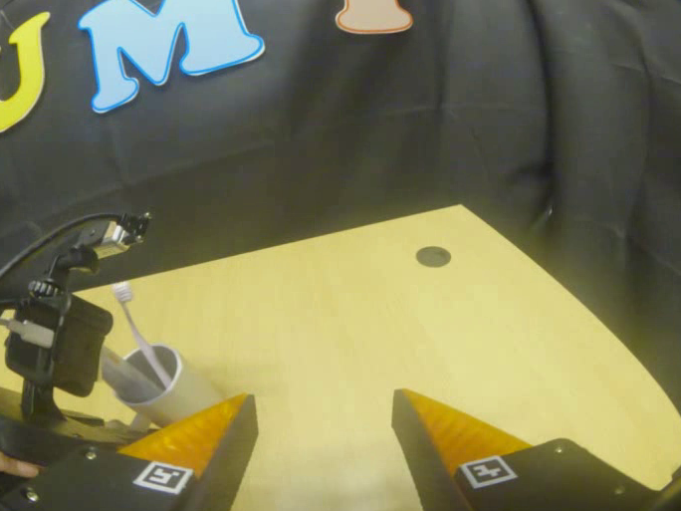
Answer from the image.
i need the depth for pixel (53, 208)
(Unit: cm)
49.1 cm
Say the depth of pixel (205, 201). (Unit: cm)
55.8 cm
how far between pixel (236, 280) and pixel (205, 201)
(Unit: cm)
18.7 cm
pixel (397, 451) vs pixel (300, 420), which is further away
pixel (300, 420)
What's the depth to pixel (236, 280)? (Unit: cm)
51.1 cm
